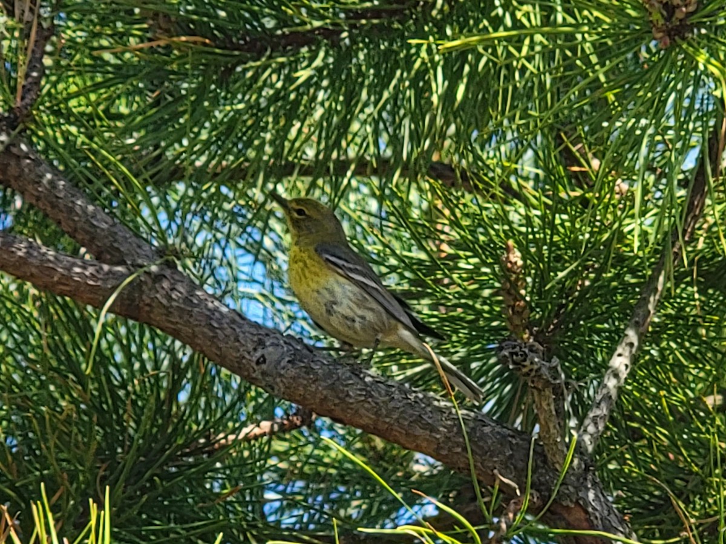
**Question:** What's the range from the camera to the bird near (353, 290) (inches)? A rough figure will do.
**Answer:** 28 in.

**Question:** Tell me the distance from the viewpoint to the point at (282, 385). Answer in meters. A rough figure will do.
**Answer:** 0.53 m.

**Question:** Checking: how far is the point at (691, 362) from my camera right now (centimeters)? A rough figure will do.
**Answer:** 59 cm.

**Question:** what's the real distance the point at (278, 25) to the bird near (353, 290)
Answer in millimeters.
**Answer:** 184 mm.

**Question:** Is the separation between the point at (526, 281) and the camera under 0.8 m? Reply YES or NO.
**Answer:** YES.

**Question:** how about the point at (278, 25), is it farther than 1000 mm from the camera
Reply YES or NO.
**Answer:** NO.

